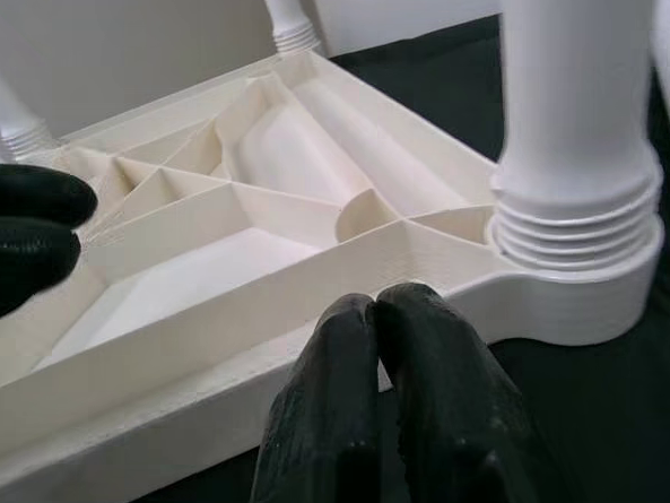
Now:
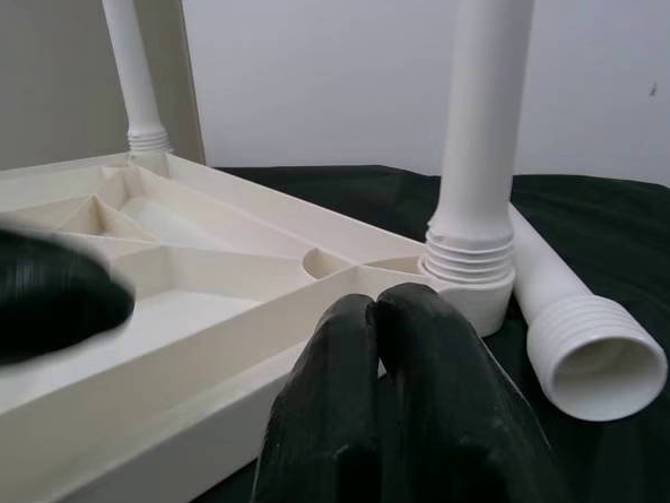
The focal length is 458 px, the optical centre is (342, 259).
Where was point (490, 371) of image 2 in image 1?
on the gripper
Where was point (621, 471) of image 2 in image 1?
out of view
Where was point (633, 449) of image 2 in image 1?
out of view
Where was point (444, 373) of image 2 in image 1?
on the gripper
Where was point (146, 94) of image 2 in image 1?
out of view
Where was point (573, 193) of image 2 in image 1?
out of view
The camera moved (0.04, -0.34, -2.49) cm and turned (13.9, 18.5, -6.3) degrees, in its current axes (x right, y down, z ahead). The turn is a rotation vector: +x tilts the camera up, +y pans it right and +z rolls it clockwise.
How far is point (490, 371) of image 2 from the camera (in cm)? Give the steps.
In image 1: it moves with the camera, so can't triangulate
Estimated depth ≈ 6.5 cm
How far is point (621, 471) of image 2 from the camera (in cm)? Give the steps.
In image 1: out of view, so can't triangulate
Estimated depth ≈ 13.6 cm
